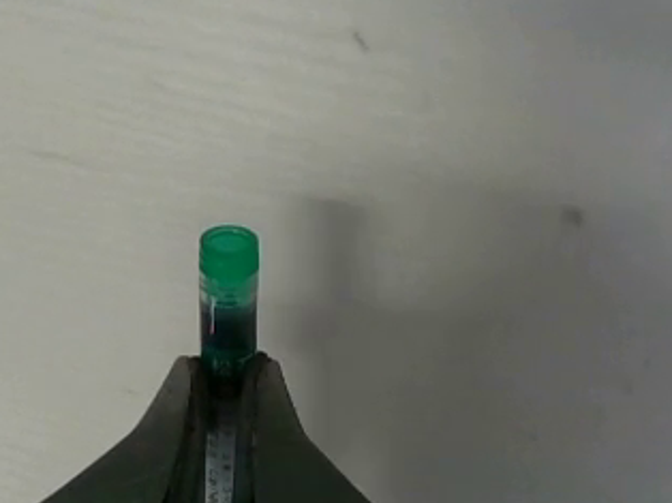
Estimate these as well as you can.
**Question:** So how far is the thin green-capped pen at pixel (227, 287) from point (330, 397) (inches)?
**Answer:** 3 in

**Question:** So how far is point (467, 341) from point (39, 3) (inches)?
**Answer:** 5 in

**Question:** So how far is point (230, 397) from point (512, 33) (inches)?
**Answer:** 3 in

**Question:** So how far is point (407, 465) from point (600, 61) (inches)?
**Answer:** 4 in

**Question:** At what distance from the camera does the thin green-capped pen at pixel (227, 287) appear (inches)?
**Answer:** 5 in

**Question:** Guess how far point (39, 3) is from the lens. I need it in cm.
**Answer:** 17 cm

